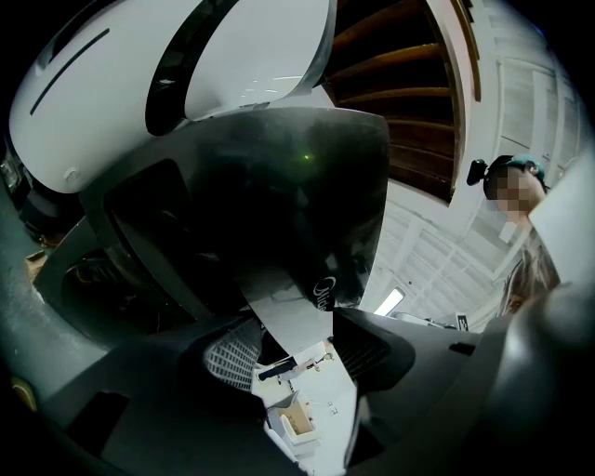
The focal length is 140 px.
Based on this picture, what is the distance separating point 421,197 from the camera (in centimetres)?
113.2

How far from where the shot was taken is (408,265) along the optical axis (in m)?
1.76

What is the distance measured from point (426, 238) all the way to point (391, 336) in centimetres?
210.5

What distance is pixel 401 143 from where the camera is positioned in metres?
1.01

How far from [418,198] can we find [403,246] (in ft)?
2.38

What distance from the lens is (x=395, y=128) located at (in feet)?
3.23

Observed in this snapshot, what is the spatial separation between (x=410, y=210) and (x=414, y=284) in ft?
3.88

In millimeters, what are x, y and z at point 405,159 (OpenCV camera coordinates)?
(1170, -853, 1150)

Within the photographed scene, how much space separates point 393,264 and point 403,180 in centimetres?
121.3

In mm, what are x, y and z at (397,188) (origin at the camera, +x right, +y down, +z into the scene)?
(1184, -597, 1377)

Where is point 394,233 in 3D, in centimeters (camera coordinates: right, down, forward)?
(148.5, -8.3, 185.9)

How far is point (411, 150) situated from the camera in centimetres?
105.2

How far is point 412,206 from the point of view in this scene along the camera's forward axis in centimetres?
128.4

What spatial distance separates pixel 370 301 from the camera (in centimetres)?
265.3

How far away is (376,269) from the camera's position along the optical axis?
7.561 feet

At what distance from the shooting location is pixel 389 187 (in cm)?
147.7

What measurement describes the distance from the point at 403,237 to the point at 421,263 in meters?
0.44
